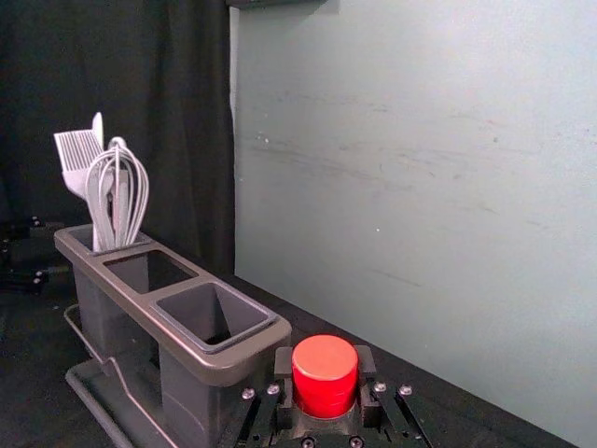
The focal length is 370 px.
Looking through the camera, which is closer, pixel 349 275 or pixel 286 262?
pixel 349 275

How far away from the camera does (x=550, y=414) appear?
0.629 meters

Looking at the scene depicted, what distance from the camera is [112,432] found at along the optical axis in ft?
0.978

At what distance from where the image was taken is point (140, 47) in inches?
30.86

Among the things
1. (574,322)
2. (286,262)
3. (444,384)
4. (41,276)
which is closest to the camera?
(41,276)

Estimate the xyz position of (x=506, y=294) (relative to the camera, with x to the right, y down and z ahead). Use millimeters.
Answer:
(360, 120, 631)

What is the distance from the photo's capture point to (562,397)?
611mm

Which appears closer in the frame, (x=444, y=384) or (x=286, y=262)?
(x=444, y=384)

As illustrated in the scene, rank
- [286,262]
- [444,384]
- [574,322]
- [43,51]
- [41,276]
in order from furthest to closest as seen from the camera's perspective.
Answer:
[286,262]
[43,51]
[574,322]
[444,384]
[41,276]

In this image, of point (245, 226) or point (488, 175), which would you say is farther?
point (245, 226)

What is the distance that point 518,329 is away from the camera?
630mm

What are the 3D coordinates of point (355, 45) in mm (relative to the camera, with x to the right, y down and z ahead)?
(111, -343, 698)

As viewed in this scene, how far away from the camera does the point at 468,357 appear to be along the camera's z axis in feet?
2.284

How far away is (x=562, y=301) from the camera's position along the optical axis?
58.0cm

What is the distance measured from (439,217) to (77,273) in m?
0.577

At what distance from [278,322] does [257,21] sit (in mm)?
803

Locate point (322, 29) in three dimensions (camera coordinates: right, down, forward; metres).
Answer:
(0.049, -0.393, 0.734)

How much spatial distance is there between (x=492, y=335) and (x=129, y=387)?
603 mm

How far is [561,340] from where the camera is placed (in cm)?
59.4

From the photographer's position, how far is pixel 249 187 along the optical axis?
3.147ft

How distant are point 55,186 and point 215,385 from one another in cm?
78.1

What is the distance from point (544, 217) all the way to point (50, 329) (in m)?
0.703

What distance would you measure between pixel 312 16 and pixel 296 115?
198mm
